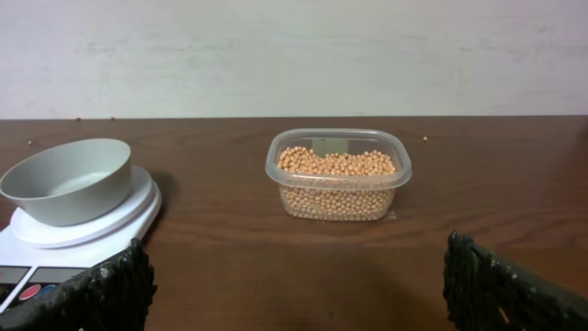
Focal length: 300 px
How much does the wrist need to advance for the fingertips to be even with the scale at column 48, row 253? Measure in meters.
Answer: approximately 0.16 meters
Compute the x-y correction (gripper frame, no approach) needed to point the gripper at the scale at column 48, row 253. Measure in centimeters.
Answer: 24 centimeters left; 13 centimeters down
